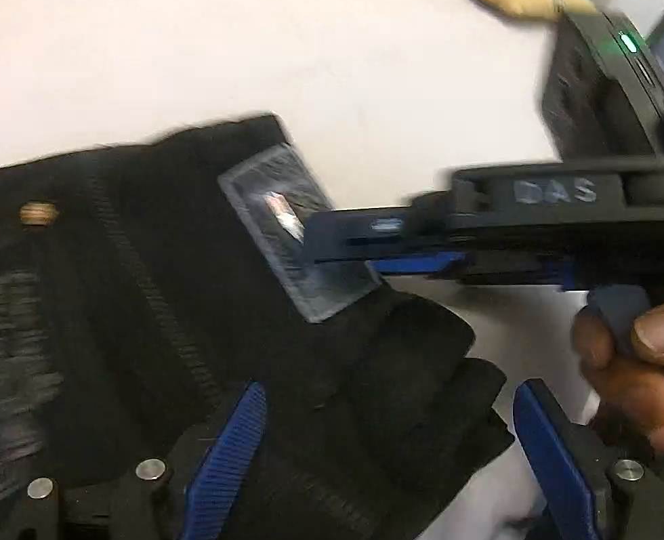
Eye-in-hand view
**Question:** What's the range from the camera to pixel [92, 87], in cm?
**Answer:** 23.2cm

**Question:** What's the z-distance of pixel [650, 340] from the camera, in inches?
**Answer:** 3.7in

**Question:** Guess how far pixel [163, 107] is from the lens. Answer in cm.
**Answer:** 23.8cm

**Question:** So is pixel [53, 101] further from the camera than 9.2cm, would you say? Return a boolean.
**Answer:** True

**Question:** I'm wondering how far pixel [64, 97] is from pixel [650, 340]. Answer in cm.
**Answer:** 32.8cm

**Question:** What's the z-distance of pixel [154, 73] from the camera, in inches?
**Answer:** 10.0in

